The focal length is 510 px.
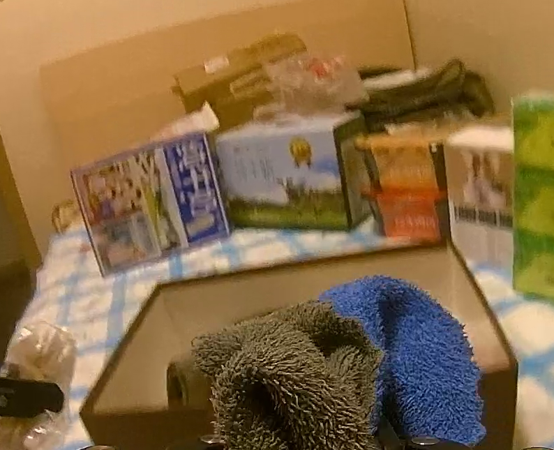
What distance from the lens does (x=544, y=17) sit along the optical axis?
119.3cm

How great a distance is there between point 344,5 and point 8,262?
2338 millimetres

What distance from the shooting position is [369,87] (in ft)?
4.971

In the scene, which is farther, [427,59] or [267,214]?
[427,59]

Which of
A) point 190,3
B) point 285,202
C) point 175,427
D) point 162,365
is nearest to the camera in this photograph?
point 175,427

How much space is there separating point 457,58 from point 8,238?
256.4 centimetres

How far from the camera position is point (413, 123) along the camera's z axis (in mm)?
1417

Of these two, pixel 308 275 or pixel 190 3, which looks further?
pixel 190 3

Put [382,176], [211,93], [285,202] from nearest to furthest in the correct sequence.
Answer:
[382,176]
[285,202]
[211,93]

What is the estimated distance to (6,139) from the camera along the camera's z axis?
1.680 metres

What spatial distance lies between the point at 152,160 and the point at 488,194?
623 millimetres

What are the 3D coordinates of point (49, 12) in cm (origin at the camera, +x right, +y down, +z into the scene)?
(-80.0, -76.2, 159.9)

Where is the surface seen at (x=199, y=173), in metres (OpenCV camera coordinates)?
(-0.153, -0.104, 1.028)

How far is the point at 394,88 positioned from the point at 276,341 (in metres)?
1.524

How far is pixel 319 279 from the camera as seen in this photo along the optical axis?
580 mm

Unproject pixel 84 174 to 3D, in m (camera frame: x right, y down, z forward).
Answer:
(-0.371, -0.103, 0.954)

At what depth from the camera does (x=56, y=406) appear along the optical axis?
0.217m

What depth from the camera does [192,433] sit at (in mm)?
367

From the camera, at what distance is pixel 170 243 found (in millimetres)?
1034

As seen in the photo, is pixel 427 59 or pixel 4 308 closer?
pixel 427 59

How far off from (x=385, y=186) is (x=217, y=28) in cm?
111.9

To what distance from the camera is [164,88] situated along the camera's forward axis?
170.2cm

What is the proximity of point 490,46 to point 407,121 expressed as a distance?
400mm
